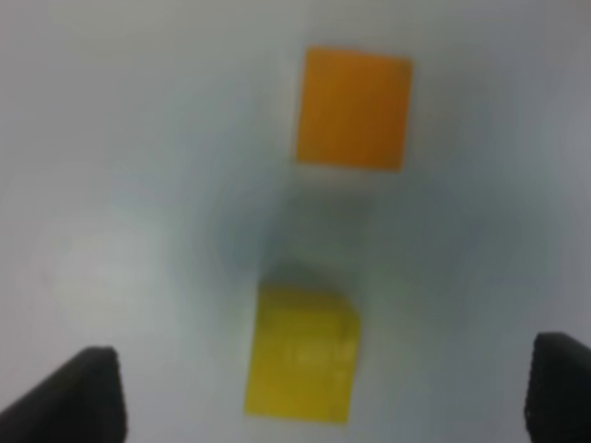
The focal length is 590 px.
How far is point column 151, row 65 from where the picture was taken? Answer: About 0.26m
Would you say point column 118, row 62 sits under 0.16m away from the camera? (yes/no) Answer: No
From this vantage point, how far off is point column 363, row 353? Answer: About 0.27m
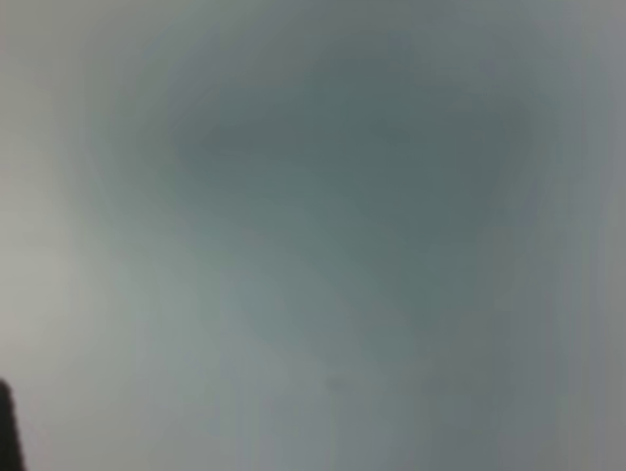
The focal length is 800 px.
How far is point column 173, row 327 from where the picture was taken? Answer: About 0.30m
Would you say point column 102, row 20 sits under 0.5m away from the camera? (yes/no) Answer: Yes
From this vantage point, how far off is point column 443, row 88? Answer: About 0.30m
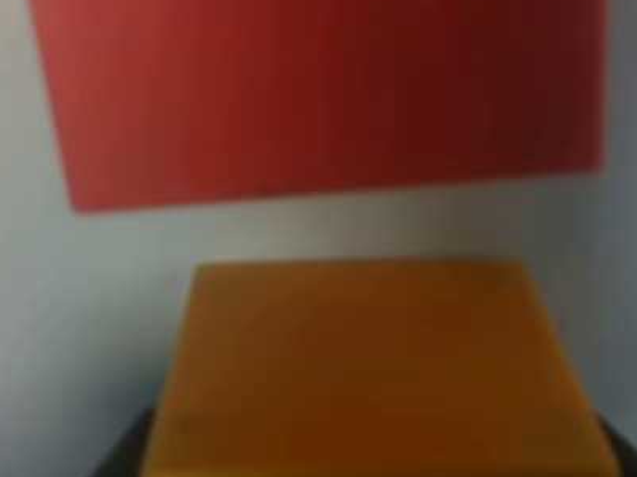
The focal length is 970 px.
How far is point column 534, row 195 from where the picture was taken? Answer: About 0.14m
Would you say point column 610, row 313 sits under 0.21m away from the camera? (yes/no) Answer: Yes
From this vantage point, how far off is point column 625, row 67? Answer: About 0.13m
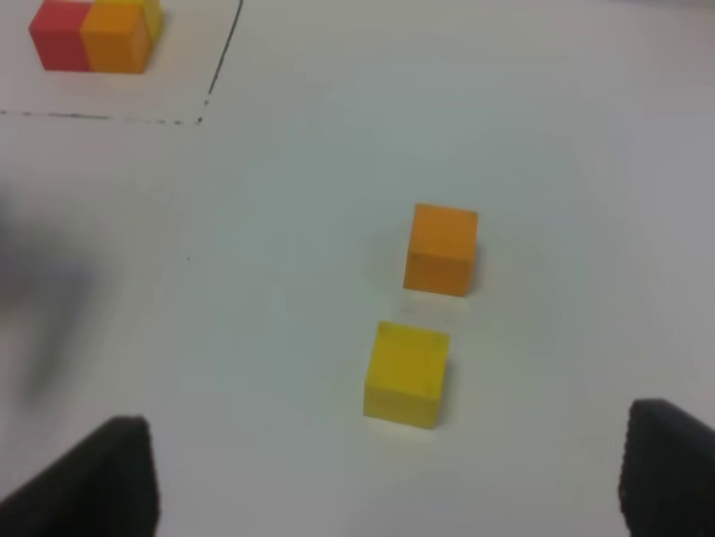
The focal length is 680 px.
How far is point column 303, row 184 from where the picture was taken? Answer: About 0.51m
Would you say point column 145, row 133 sits under 0.8m away from the camera? (yes/no) Answer: Yes
From this vantage point, how far off is point column 299, row 160? Answer: About 0.52m
